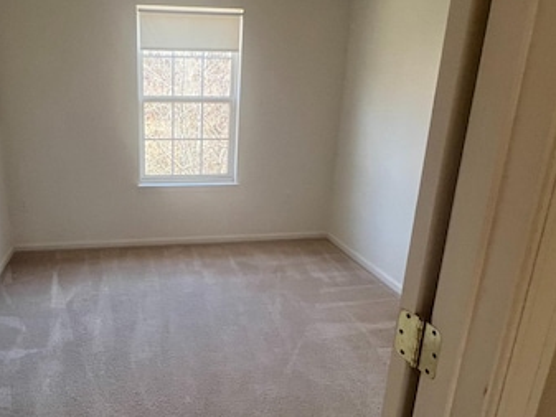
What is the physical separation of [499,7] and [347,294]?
2962 millimetres

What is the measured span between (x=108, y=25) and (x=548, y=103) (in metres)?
3.52

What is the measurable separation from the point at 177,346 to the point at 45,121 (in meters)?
2.25

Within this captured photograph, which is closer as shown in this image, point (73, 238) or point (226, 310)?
point (226, 310)

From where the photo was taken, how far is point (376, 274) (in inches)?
149

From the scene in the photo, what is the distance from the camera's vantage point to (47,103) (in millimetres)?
3281

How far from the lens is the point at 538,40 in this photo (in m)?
0.56

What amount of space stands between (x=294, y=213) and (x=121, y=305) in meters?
2.09

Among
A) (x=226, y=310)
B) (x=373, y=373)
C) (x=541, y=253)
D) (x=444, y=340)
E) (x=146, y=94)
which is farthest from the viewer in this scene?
(x=146, y=94)

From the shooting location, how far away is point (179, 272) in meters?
3.45

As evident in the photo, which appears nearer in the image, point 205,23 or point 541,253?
point 541,253

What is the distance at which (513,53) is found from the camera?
1.94ft

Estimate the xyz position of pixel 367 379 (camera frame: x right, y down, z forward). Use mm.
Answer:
(439, 921, 2434)

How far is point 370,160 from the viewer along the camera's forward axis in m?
3.88

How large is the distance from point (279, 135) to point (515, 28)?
3585 millimetres

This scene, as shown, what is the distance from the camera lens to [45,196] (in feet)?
11.4

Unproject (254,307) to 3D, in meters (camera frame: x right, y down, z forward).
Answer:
(-0.20, 0.70, 3.06)

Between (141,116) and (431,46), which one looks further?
(141,116)

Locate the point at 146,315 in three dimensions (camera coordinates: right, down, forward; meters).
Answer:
(-0.92, 0.73, 2.77)

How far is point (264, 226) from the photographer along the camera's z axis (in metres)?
4.34

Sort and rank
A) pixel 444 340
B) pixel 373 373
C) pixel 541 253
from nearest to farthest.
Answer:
1. pixel 541 253
2. pixel 444 340
3. pixel 373 373

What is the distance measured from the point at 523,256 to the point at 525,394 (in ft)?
0.70

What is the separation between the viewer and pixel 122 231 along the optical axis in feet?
12.5
